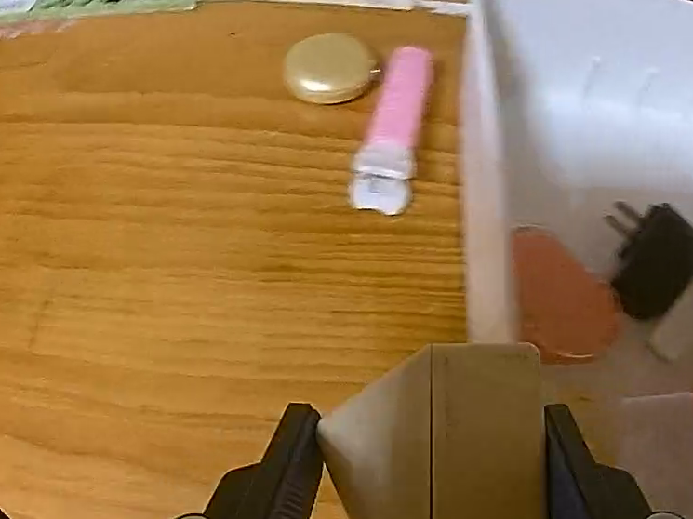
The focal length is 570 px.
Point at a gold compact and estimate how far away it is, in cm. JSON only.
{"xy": [329, 69], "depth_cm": 30.7}
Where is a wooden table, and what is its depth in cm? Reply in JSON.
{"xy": [50, 304], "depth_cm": 23.9}
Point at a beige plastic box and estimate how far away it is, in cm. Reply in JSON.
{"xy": [455, 490], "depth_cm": 9.9}
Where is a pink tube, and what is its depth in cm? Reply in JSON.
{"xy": [394, 127], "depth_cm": 28.1}
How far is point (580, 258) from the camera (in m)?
0.28
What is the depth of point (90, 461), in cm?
20.9
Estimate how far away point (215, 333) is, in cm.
24.5
